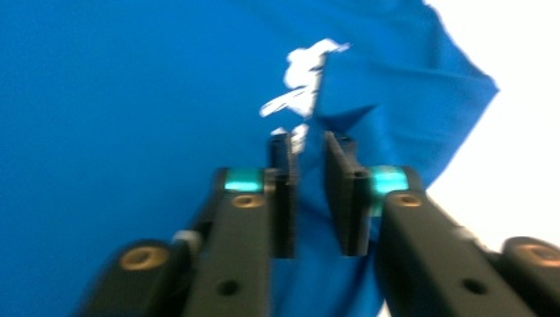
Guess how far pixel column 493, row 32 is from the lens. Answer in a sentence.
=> It's roughly 0.231 metres from the lens.
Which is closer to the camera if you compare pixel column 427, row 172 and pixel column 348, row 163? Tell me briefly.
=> Should be pixel column 348, row 163.
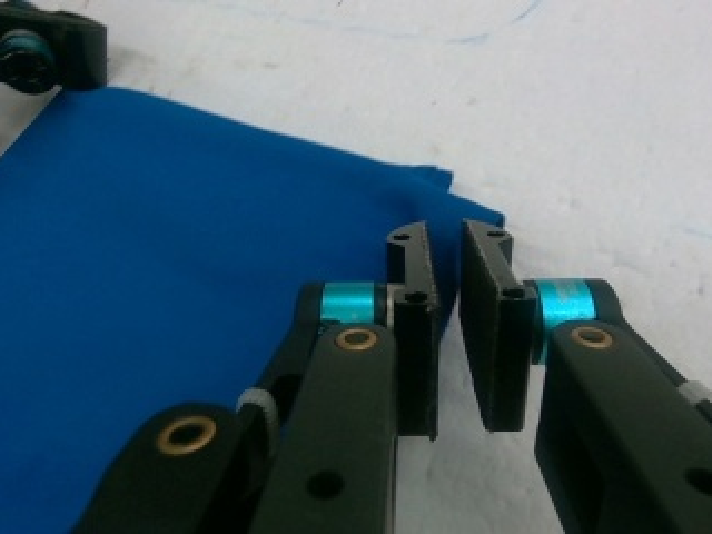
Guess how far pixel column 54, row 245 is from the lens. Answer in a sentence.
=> It's roughly 0.165 metres from the lens.
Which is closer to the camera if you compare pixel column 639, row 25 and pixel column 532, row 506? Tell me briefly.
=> Should be pixel column 532, row 506.
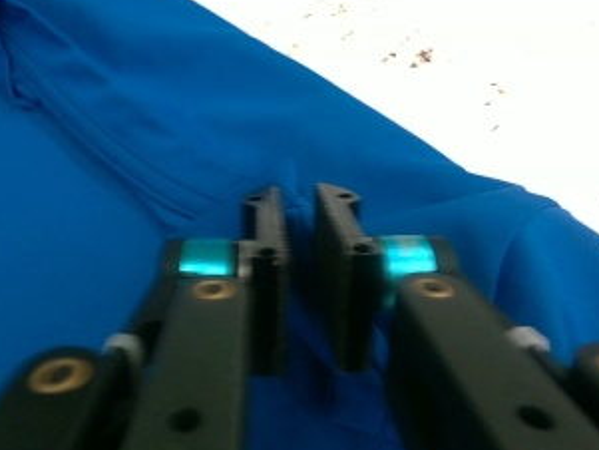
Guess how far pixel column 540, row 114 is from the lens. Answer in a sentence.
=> It's roughly 0.176 metres from the lens.
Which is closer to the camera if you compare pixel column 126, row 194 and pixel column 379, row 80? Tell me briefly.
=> Should be pixel column 126, row 194.
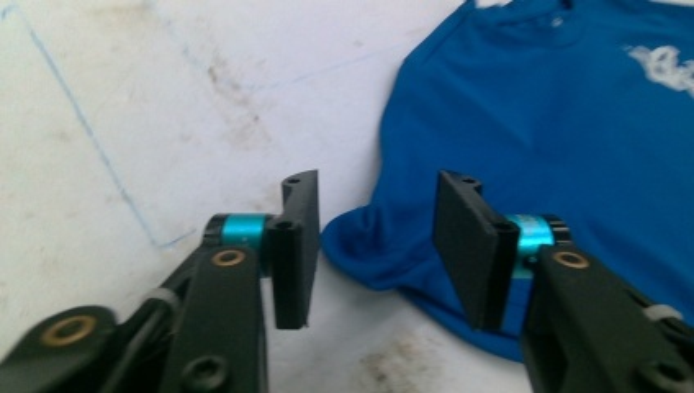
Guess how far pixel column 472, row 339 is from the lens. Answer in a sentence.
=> It's roughly 0.128 metres from the lens.
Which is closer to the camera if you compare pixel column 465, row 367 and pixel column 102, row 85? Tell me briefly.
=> Should be pixel column 465, row 367.
